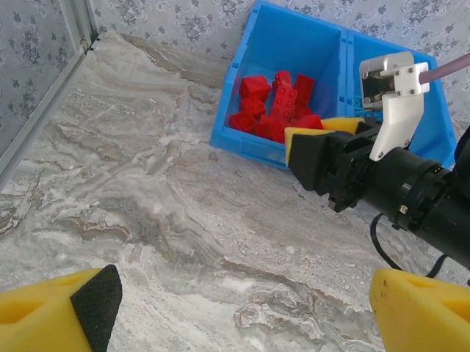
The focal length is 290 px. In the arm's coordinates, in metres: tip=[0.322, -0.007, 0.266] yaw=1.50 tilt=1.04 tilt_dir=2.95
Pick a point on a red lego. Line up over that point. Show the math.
Red lego: pixel (255, 86)
Spot straight below the gripper: (196, 339)
Offset right in the image ~ 0.060 m
Offset up in the image ~ 0.351 m
Image right, in the arm's axes = (cos(yaw), sin(yaw)) = (cos(1.50), sin(1.50)) = (0.071, 0.997)
Image up, in the arm's axes = (-sin(yaw), cos(yaw)) = (-0.997, 0.071)
Move = offset right * image right + offset up * image up = 0.060 * (0.071, 0.997) + 0.351 * (-0.997, 0.071) = (-0.346, 0.085) m
Target = tip + move = (0.322, -0.007) + (-0.346, 0.085) = (-0.024, 0.078) m
Distance to move = sqrt((-0.346)**2 + 0.085**2) = 0.356 m
Lined up before moving (within 0.02 m)? 0.356 >= 0.02, so no
